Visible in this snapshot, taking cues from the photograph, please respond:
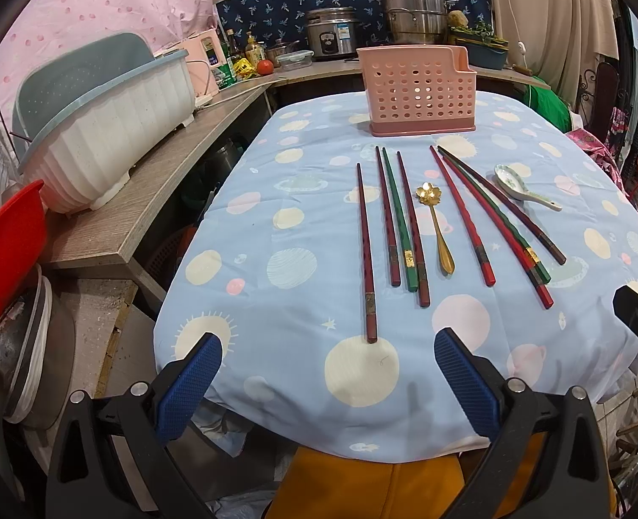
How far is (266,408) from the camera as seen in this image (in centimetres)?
16.9

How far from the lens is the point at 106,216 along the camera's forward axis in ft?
0.935

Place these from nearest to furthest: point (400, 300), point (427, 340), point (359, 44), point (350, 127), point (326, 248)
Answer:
1. point (427, 340)
2. point (400, 300)
3. point (326, 248)
4. point (350, 127)
5. point (359, 44)

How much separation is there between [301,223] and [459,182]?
0.638 ft

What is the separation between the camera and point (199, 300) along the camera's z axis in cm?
23.8

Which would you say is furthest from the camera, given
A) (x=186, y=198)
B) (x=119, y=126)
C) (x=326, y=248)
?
(x=186, y=198)

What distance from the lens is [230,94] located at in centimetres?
61.3

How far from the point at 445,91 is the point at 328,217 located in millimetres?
280

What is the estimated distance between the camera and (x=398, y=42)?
2.492 feet

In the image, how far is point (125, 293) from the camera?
285 mm

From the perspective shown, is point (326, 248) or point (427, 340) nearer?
point (427, 340)

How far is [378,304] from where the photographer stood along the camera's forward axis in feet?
0.650

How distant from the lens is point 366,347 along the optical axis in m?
0.178

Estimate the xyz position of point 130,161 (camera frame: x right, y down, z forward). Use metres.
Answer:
(-0.327, -0.168, 0.341)

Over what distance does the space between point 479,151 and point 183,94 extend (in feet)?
1.872

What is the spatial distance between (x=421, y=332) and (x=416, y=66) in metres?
0.350

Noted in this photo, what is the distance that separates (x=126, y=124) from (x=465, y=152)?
53.6 cm

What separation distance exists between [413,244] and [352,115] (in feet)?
1.182

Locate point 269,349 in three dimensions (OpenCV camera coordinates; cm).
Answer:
(-3.9, 6.9, 19.2)

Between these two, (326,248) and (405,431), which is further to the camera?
(326,248)

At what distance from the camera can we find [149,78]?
1.018 ft

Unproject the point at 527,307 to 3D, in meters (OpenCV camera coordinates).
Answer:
(0.168, 0.040, 0.160)

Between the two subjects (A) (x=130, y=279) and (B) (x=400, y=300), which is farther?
(A) (x=130, y=279)
